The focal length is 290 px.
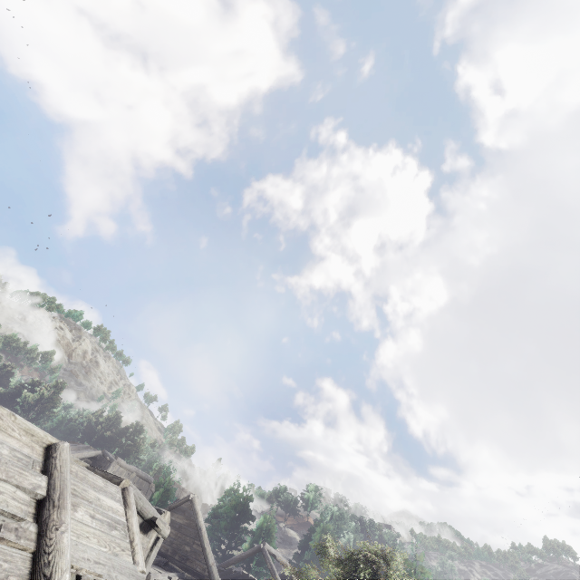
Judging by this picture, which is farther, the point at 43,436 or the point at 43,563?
the point at 43,436

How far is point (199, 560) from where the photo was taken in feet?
49.2

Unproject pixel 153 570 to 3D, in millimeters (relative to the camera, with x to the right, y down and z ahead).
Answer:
(-6691, 13760, 14227)

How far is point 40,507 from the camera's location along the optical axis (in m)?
5.68

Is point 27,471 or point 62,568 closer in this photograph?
point 62,568

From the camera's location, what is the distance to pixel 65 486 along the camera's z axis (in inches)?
245

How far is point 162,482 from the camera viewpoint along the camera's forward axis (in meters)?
31.0

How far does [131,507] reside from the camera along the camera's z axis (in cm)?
799

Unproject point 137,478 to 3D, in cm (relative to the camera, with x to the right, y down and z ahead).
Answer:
(-1338, 1655, 2541)

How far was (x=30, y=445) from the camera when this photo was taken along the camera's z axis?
6.81 m

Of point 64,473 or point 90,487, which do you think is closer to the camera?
point 64,473

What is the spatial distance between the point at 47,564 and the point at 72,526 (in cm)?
151

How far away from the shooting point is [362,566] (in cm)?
1126

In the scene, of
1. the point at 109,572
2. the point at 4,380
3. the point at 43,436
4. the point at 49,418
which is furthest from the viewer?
the point at 4,380

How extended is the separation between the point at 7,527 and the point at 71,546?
1.10 m

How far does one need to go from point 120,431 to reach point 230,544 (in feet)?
162

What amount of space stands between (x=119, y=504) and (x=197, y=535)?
11.3 m

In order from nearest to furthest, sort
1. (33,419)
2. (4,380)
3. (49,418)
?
1. (33,419)
2. (49,418)
3. (4,380)

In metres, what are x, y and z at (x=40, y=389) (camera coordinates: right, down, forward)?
(-46.52, 18.49, 54.03)

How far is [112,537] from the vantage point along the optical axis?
6.72 meters

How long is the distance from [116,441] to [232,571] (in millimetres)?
62555

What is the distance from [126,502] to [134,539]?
1.13m

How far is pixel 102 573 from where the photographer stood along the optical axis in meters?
5.72
